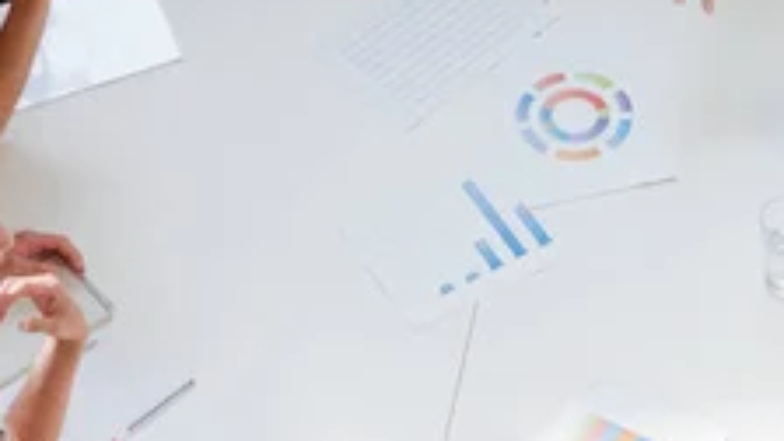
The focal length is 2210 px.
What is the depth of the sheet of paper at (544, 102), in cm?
313.7
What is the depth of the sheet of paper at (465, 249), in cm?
298.4
